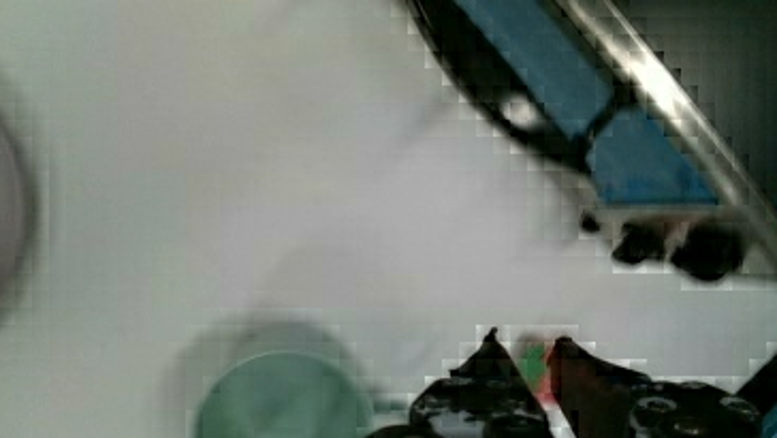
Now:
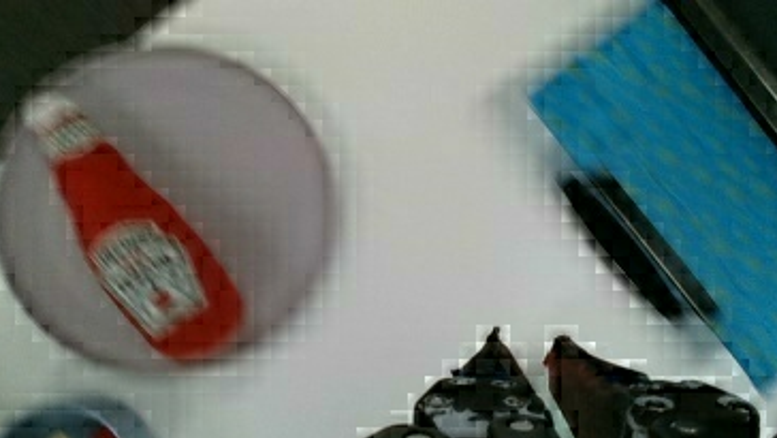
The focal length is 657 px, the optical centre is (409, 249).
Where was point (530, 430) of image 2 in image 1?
on the gripper
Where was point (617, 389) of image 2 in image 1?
on the gripper
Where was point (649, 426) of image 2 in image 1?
on the gripper
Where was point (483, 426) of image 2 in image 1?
on the gripper
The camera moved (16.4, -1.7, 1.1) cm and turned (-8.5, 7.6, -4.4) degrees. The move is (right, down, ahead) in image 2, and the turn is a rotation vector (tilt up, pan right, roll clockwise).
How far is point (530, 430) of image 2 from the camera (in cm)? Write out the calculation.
Match in image 1: it moves with the camera, so can't triangulate
Estimated depth ≈ 11.2 cm
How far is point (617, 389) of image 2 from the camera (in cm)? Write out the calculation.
Match in image 1: it moves with the camera, so can't triangulate
Estimated depth ≈ 13.4 cm
